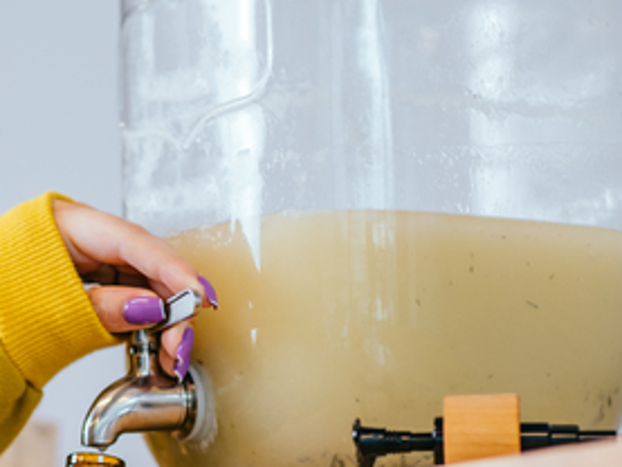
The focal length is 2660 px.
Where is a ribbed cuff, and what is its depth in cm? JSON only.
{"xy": [34, 290], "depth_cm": 119.5}
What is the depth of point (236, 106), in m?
1.173
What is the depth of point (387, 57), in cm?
115.1
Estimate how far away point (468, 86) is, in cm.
115.1
